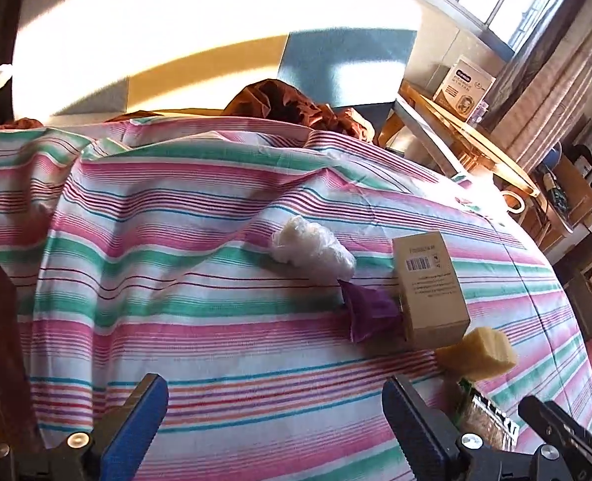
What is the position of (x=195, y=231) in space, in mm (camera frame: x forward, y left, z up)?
(252, 85, 9)

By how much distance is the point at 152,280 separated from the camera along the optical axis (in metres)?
0.205

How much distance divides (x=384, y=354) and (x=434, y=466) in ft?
0.625

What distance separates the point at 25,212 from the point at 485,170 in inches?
47.50

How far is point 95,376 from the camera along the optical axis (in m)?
0.151

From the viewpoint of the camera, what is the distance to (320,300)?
0.834 ft

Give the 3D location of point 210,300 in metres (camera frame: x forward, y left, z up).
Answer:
(0.214, 0.062, -0.043)

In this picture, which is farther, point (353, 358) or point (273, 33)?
point (273, 33)

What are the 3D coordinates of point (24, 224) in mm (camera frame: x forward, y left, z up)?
(192, 237, 28)

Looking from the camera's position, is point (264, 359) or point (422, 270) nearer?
point (264, 359)

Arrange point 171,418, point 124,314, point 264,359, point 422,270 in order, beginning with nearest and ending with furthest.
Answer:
1. point 171,418
2. point 124,314
3. point 264,359
4. point 422,270

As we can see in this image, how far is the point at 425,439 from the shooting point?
0.068m

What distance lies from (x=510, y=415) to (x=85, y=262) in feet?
1.479

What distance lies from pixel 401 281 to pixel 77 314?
258mm

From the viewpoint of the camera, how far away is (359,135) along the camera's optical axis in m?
0.515

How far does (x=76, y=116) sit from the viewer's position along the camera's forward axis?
2.035 ft

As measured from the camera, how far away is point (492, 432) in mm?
204

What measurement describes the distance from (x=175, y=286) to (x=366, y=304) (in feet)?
0.484

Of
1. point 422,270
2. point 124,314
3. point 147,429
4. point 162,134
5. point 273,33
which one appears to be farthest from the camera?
point 273,33

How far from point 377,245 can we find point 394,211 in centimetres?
8.3

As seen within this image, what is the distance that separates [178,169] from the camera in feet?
0.932

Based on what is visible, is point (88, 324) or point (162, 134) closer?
point (88, 324)

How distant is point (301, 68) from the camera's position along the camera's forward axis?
74.1 centimetres
